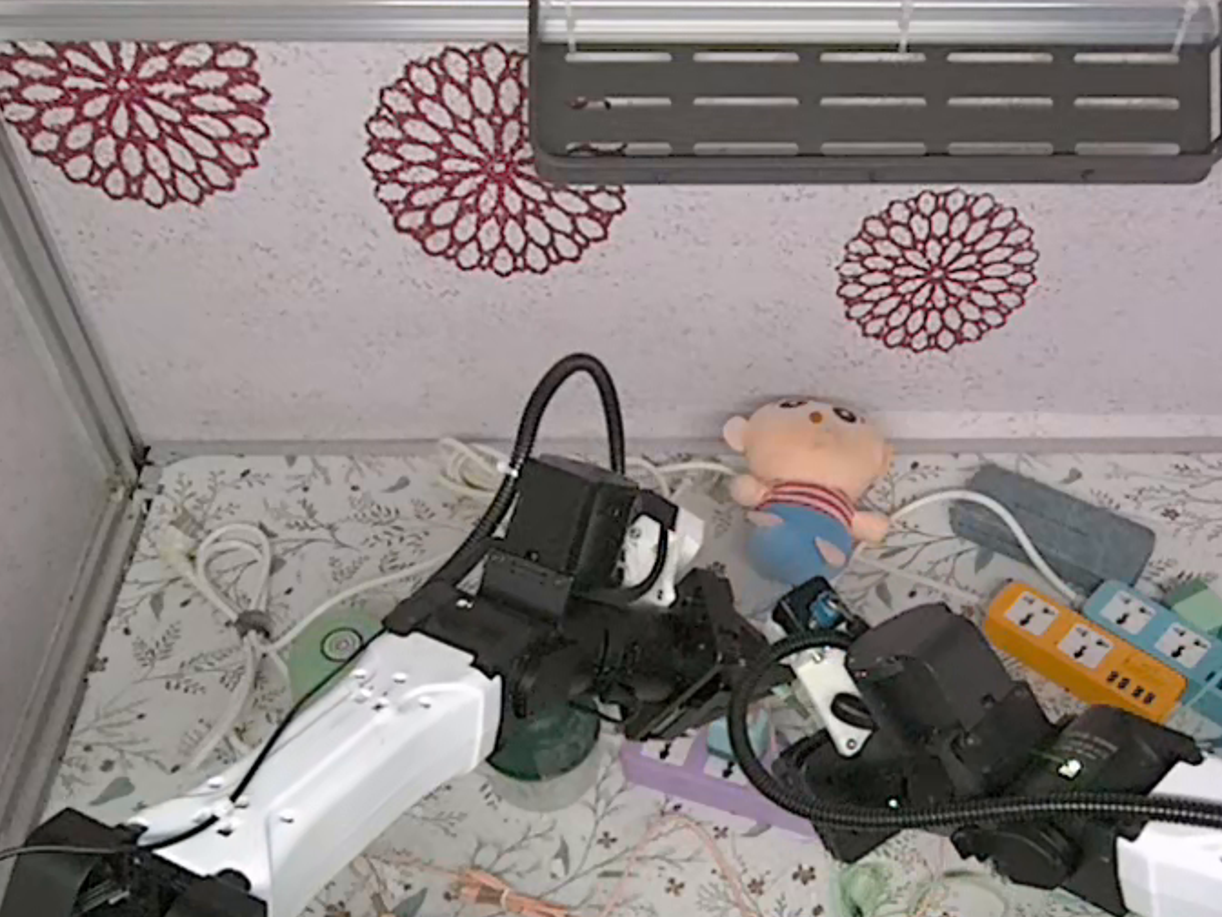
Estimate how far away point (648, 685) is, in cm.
76.2
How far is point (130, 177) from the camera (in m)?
1.06
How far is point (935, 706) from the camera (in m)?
0.64
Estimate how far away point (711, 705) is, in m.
0.78
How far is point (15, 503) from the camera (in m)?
1.10
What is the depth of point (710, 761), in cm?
99.6
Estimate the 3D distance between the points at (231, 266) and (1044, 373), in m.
0.71
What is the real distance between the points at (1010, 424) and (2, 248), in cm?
87.3
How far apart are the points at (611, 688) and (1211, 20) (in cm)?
62.7
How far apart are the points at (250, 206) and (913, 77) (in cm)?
52.8
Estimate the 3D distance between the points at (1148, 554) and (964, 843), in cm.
60.5
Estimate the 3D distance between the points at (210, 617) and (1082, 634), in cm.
71.0
